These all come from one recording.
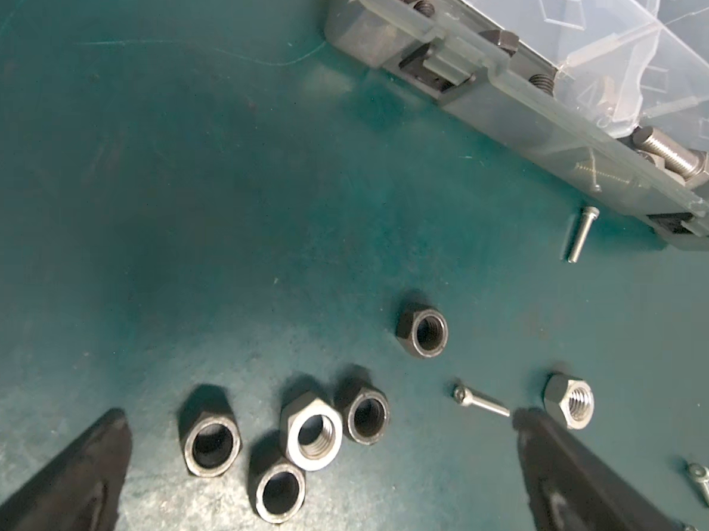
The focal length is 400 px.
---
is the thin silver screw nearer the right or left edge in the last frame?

Right.

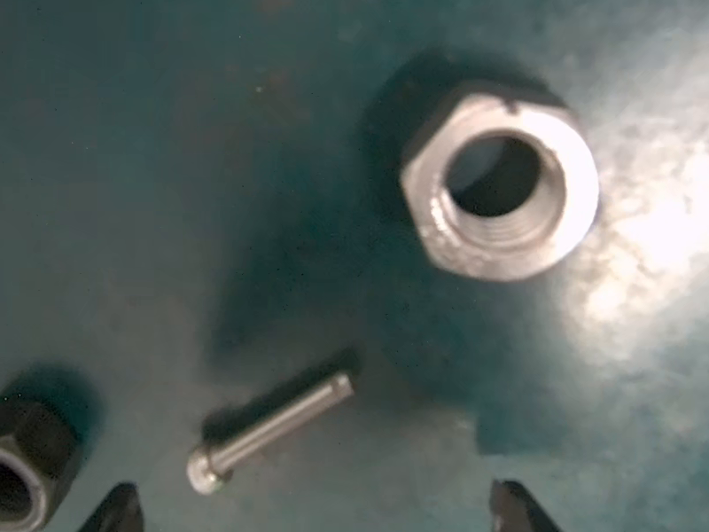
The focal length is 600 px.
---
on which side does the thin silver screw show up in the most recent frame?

Left.

